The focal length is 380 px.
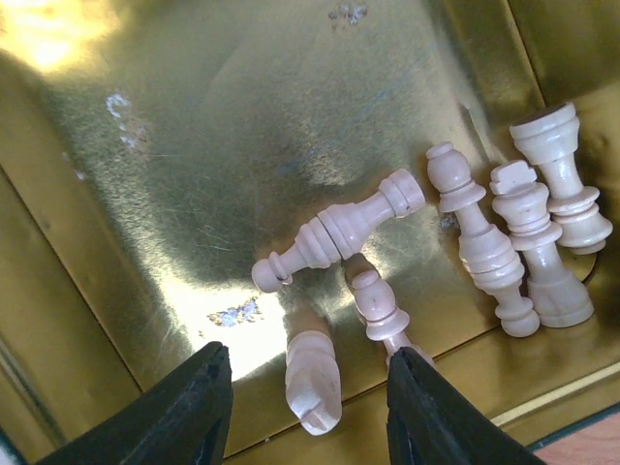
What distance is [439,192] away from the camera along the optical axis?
12.7 cm

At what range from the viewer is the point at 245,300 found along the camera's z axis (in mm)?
129

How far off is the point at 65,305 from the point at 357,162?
102mm

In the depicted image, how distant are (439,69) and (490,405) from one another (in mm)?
103

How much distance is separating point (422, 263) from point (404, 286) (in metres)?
0.010

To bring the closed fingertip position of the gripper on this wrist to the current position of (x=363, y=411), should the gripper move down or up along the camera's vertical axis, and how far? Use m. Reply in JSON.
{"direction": "down", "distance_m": 0.029}

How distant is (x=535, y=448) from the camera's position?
0.087m

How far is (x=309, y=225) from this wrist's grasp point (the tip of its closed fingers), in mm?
40

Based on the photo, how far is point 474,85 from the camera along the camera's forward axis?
0.404 feet

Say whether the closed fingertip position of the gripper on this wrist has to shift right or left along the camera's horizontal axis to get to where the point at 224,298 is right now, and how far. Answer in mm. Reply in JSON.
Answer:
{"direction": "left", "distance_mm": 30}

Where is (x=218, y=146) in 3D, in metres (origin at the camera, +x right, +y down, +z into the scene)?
(-0.029, -0.027, 0.121)

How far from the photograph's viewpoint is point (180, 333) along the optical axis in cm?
12.9

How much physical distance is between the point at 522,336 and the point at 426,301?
0.105ft

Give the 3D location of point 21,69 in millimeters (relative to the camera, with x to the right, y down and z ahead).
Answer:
(-88, -49, 114)

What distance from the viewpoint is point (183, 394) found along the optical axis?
0.215 feet

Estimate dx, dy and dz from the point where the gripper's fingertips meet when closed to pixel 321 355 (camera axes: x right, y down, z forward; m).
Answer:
(0.002, 0.005, 0.020)

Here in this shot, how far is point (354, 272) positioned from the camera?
0.129 m

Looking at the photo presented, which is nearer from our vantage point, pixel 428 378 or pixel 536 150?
pixel 428 378

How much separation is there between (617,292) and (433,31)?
0.103 metres

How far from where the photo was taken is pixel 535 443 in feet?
0.288

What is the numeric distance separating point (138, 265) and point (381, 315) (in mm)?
81

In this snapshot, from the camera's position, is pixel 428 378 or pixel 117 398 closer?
pixel 428 378

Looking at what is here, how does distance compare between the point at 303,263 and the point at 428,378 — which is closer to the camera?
the point at 428,378

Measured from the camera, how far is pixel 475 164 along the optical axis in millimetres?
127

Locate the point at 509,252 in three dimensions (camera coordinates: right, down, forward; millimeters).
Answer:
(62, 7, 117)
